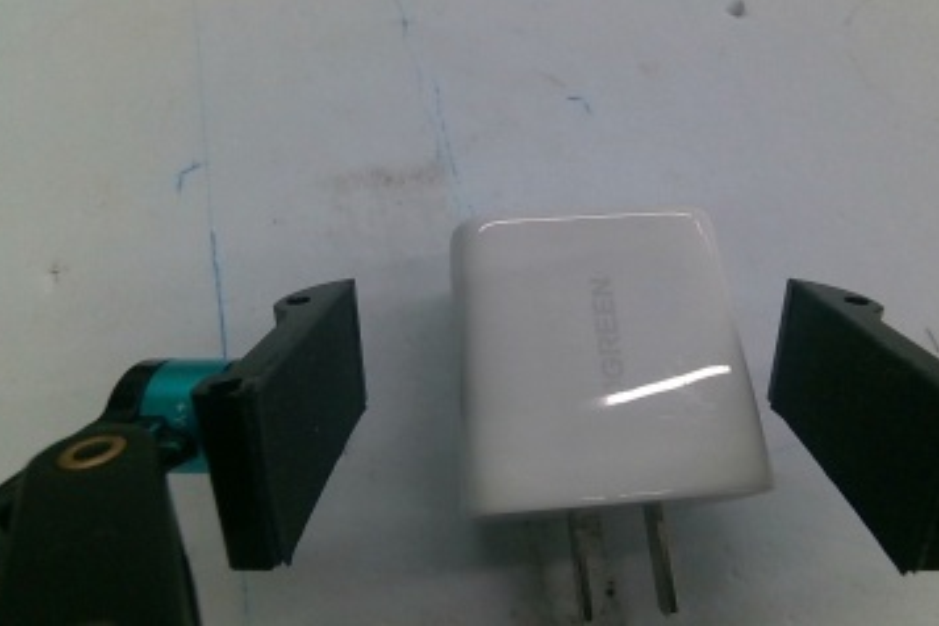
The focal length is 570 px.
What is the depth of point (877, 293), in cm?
12.6
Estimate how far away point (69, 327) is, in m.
0.115
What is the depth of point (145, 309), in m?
0.117
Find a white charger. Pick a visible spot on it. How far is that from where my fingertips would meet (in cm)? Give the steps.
Where the fingertips would meet: pixel (567, 348), depth ≈ 11.4 cm
White charger: pixel (614, 411), depth ≈ 8.4 cm
Forward = object depth - fingertip depth = 8.4 - 11.4 = -3.0 cm
Right of the fingertips ≈ 0.4 cm
Down from the fingertips ≈ 0.7 cm
Total distance = √(forward² + right² + down²) = √((-3.0)² + 0.4² + 0.7²) = 3.1 cm
